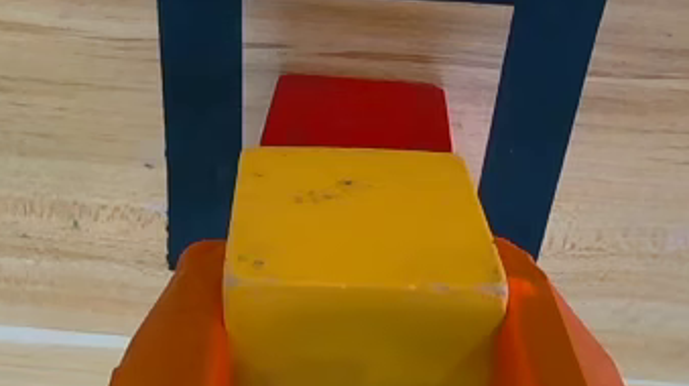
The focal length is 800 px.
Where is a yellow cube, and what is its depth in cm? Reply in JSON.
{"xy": [360, 269], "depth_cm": 11.5}
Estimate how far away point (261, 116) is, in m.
0.20
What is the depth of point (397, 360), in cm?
11.8
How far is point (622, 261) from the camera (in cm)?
21.7
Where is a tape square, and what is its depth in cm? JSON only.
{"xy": [200, 84], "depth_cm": 19.6}
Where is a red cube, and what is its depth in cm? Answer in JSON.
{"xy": [358, 114], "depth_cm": 18.2}
